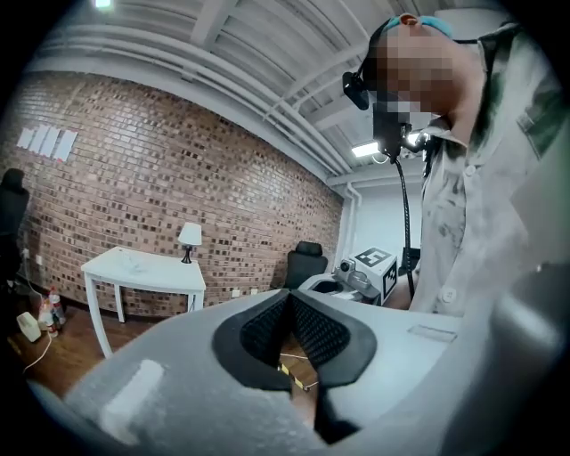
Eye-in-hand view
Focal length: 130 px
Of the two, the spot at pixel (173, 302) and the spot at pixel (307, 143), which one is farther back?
the spot at pixel (307, 143)
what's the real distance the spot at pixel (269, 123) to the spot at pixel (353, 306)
214.9 centimetres
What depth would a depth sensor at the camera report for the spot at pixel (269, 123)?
161.2 centimetres
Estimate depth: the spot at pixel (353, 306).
7.7 centimetres
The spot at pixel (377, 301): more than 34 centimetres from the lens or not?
no
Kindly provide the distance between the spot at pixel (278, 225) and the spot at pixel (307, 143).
132.0 centimetres
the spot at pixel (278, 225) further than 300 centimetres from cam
no
